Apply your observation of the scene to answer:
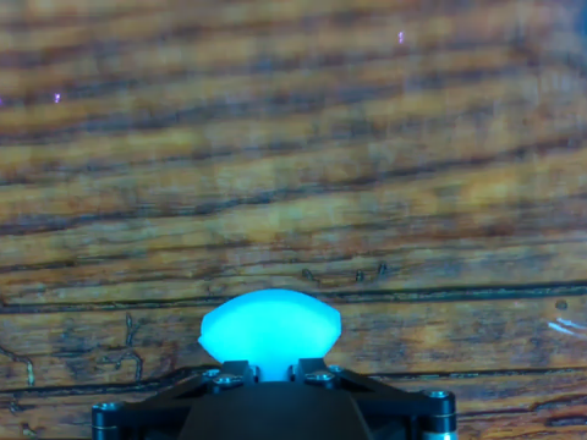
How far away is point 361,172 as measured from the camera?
0.919 feet

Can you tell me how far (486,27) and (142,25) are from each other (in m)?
0.17

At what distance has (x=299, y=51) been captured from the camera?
0.902ft

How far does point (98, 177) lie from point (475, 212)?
0.19 meters

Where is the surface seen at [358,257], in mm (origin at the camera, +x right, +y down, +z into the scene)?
(34, 19, 283)

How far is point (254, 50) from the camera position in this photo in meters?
0.28

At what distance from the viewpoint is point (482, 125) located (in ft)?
0.92

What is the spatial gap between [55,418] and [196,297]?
99 mm

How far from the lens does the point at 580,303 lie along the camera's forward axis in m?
0.29

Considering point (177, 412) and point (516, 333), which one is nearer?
point (177, 412)

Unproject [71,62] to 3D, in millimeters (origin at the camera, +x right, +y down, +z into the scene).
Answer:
(-110, -78, 274)

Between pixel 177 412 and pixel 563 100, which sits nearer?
pixel 177 412

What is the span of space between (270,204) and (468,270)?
10.6cm

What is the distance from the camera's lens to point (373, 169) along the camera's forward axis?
28.0 centimetres

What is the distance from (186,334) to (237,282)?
0.04 meters

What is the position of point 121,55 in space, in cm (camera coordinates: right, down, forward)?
(-8.5, -8.2, 27.4)

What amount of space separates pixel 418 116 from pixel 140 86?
5.51 inches

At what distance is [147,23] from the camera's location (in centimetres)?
27.3

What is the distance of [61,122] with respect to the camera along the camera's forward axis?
276mm

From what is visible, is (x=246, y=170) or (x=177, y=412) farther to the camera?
(x=246, y=170)

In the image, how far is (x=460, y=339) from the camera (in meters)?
0.29
